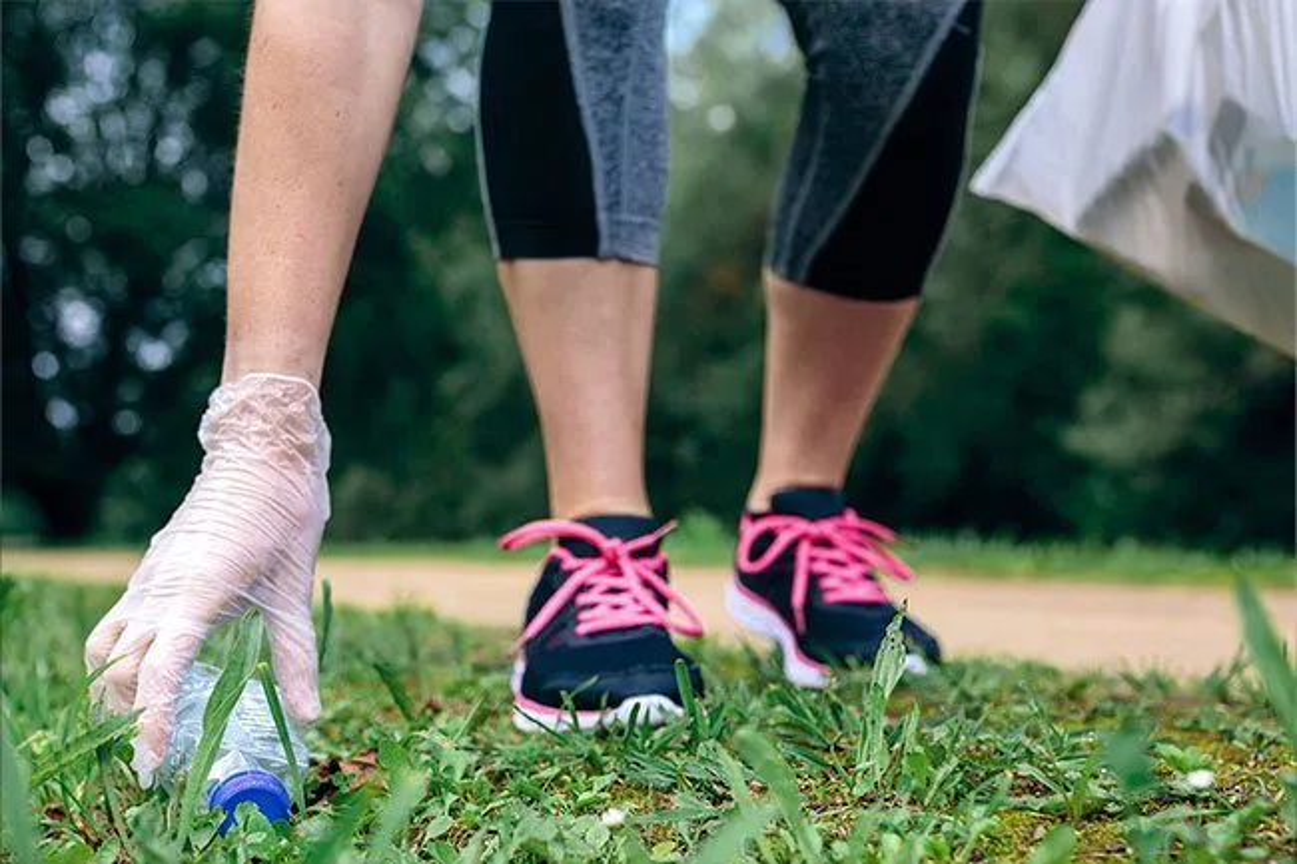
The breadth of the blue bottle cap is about 32mm.
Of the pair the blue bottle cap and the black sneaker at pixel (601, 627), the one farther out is the black sneaker.
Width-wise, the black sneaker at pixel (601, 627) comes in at 90mm.
